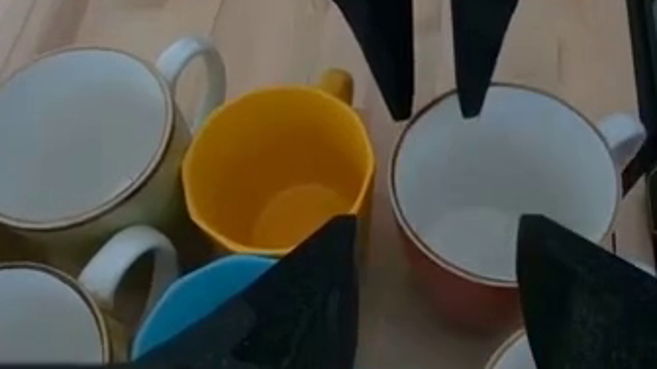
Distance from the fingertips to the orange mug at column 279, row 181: 269 mm.
